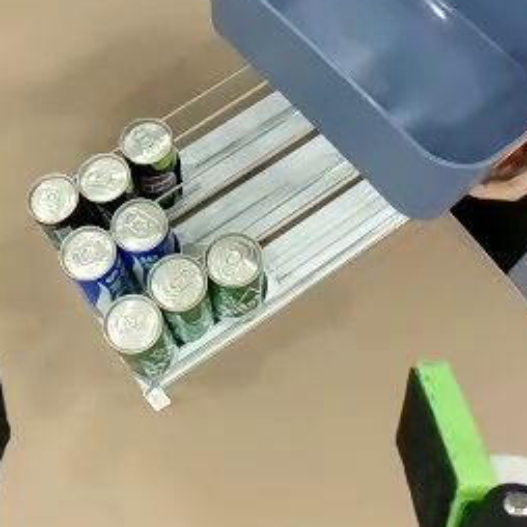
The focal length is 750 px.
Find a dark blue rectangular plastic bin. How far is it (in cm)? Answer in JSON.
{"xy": [382, 15], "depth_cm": 62.9}
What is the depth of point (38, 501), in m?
0.697
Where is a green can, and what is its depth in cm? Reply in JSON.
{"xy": [137, 337], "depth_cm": 62.2}
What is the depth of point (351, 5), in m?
0.636
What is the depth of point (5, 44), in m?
0.954
